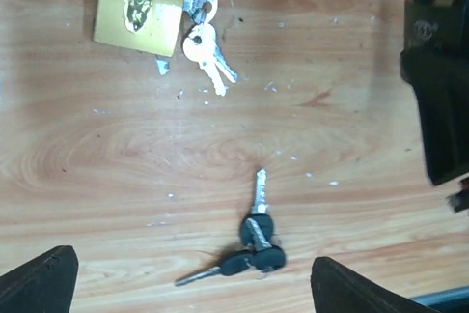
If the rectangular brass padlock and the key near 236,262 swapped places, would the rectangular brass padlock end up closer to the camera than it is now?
No
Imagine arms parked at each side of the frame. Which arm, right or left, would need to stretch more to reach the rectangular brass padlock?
Right
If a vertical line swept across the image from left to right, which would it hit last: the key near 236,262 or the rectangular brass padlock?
The key
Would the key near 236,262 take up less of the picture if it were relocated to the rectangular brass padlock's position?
No
